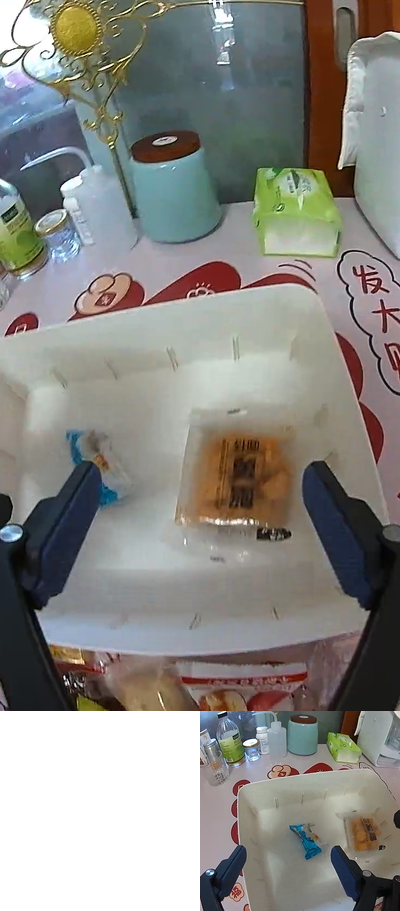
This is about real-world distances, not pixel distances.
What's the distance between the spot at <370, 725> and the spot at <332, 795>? 349 millimetres.
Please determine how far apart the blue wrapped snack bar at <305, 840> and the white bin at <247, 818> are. 112 millimetres.
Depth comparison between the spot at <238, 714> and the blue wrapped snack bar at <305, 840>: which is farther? The spot at <238, 714>.
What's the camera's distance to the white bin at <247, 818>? 209 millimetres.
